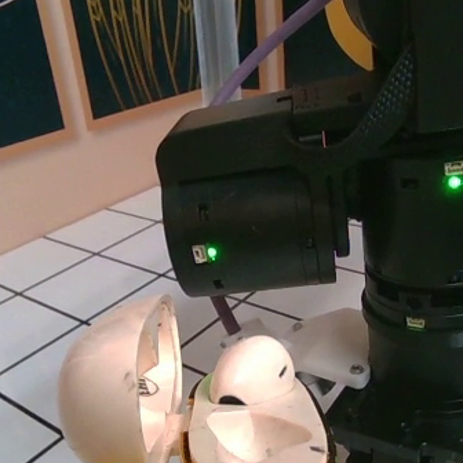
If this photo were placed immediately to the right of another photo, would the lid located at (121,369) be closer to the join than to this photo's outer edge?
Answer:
yes
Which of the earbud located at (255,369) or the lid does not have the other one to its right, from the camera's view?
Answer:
the earbud
